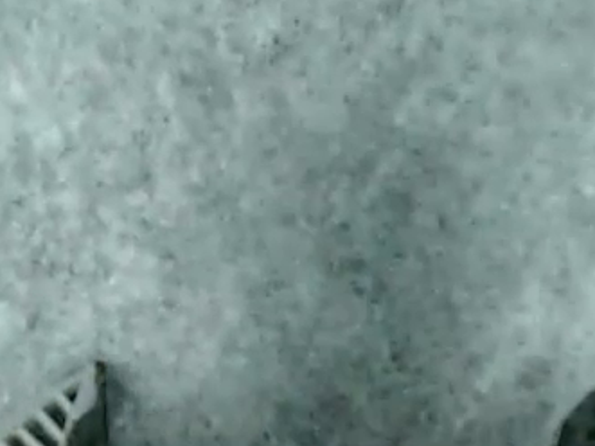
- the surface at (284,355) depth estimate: 13 centimetres
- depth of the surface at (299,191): 13 centimetres
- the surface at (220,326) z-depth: 13 centimetres
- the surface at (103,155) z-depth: 12 centimetres
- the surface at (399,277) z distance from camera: 14 centimetres
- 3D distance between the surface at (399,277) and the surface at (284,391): 3 centimetres
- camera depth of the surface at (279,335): 13 centimetres
